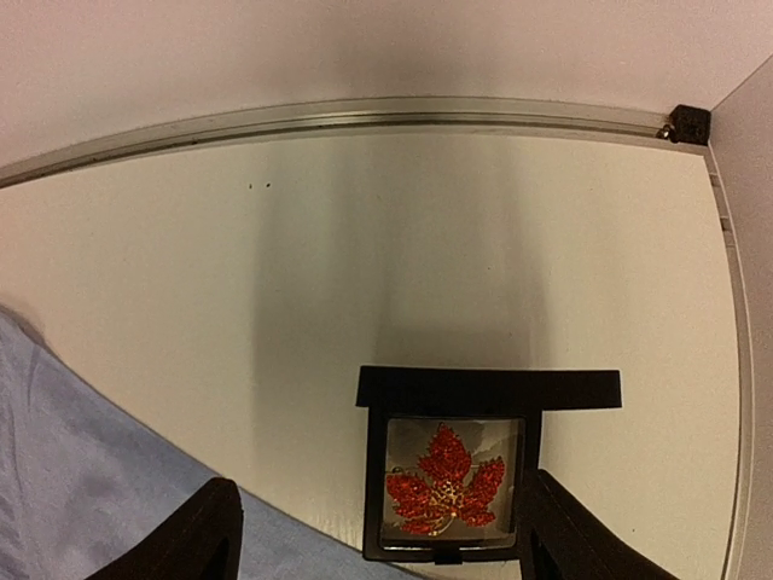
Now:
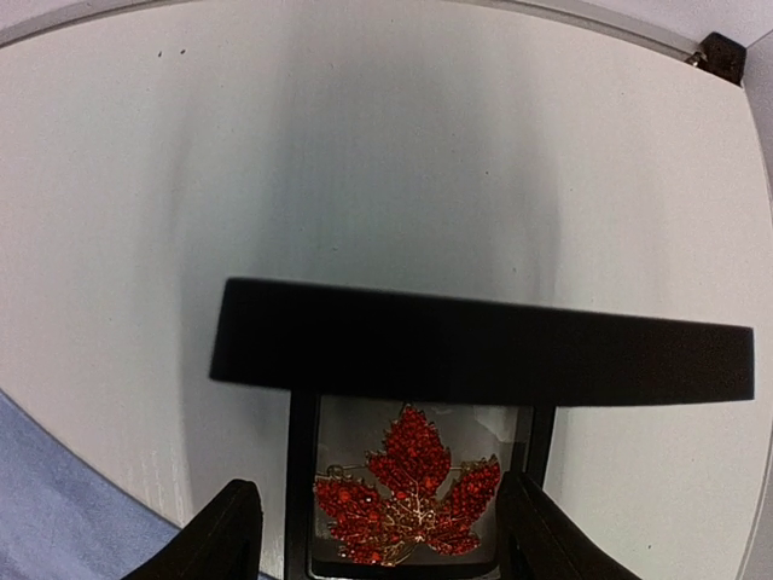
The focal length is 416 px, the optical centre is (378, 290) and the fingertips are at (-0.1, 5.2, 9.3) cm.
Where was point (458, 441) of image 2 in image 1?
[475, 446]
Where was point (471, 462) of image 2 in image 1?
[485, 461]
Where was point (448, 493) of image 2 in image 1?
[471, 481]
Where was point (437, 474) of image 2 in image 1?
[463, 468]
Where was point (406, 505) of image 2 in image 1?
[444, 490]
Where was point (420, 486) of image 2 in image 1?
[452, 476]
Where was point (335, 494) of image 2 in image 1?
[398, 484]
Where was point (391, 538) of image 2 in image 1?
[435, 514]
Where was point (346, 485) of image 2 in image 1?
[405, 478]
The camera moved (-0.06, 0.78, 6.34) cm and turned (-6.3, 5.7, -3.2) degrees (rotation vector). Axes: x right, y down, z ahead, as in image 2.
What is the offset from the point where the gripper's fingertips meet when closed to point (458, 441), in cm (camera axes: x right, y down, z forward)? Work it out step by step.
In image 1: (475, 446)
Lens distortion: too large to triangulate
Estimated depth ≈ 10.1 cm
Right of the camera ≈ 2.1 cm
Down from the camera ≈ 3.9 cm
Offset = (right, down, depth) - fingertips = (2.1, 3.9, 10.1) - (-0.1, 5.2, 9.3) = (2.2, -1.3, 0.8) cm
Is that point where the fingertips would close? maybe
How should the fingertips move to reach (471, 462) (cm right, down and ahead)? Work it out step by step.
In image 1: (485, 461)
Lens distortion: too large to triangulate
Estimated depth ≈ 10.0 cm
Right of the camera ≈ 2.4 cm
Down from the camera ≈ 4.4 cm
Offset = (right, down, depth) - fingertips = (2.4, 4.4, 10.0) - (-0.1, 5.2, 9.3) = (2.5, -0.8, 0.7) cm
Is that point where the fingertips would close? maybe
